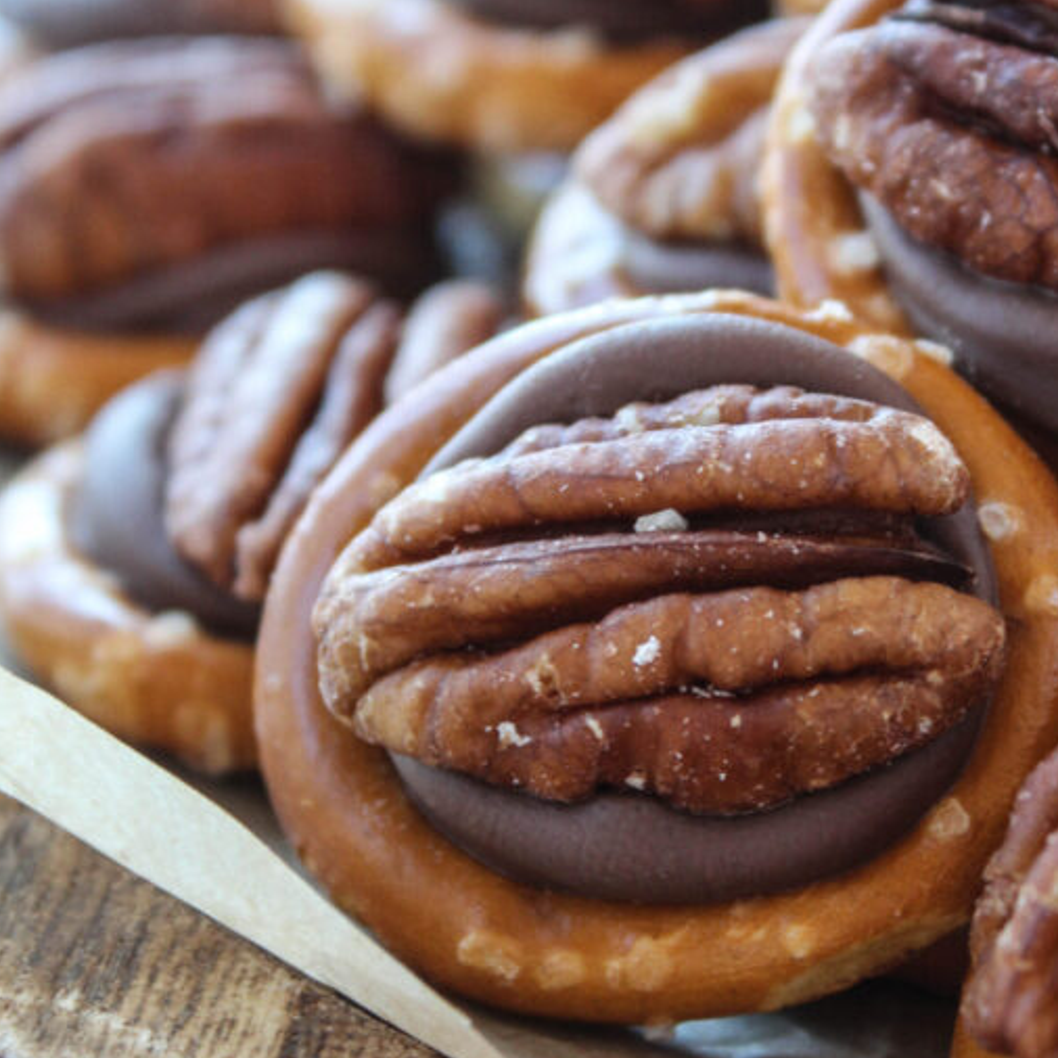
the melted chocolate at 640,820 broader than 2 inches Nope
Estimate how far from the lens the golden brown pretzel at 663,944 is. Approx. 5.8 inches
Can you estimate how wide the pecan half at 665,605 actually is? Approx. 0.7 inches
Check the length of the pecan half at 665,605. Approx. 1.1 inches
